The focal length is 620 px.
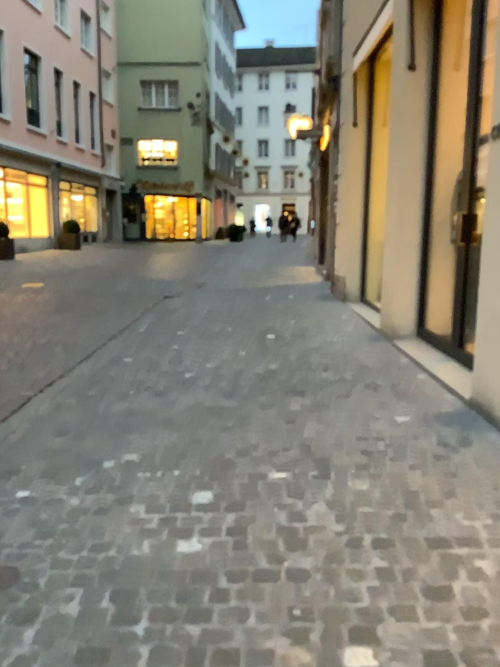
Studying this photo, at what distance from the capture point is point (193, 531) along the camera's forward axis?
97.6 inches

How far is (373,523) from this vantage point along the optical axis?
2.52 meters

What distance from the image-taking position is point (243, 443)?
349 centimetres

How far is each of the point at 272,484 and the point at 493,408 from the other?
4.93 ft

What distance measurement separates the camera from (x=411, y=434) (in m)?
3.57

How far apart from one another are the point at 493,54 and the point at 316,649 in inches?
124

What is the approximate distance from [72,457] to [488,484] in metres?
2.10

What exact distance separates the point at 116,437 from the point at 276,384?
1467 mm

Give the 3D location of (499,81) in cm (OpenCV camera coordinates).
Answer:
(138, -140, 337)

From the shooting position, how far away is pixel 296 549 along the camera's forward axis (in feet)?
7.62

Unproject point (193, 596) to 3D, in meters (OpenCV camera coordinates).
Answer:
(-0.19, 0.86, 2.04)

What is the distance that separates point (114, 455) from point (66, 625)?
57.4 inches

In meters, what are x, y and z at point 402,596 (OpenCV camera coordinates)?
(0.50, 0.86, 2.02)

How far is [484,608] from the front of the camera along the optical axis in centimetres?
196

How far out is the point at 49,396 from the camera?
177 inches

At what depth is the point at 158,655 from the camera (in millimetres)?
1771

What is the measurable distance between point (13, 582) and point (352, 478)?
154 cm

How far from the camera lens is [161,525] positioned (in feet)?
8.31
